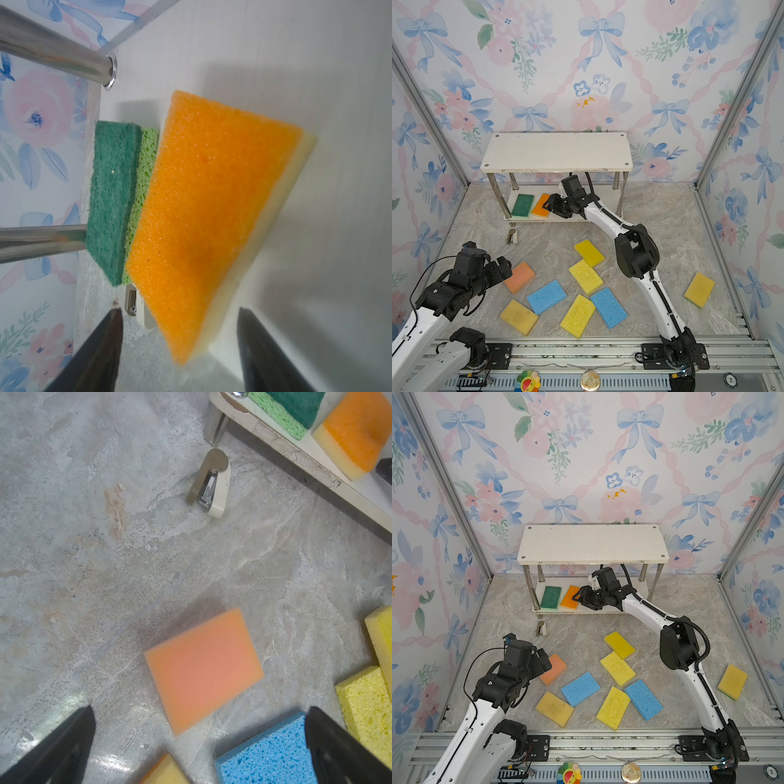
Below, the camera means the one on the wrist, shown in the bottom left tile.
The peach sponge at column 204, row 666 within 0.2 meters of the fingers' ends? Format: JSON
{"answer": true}
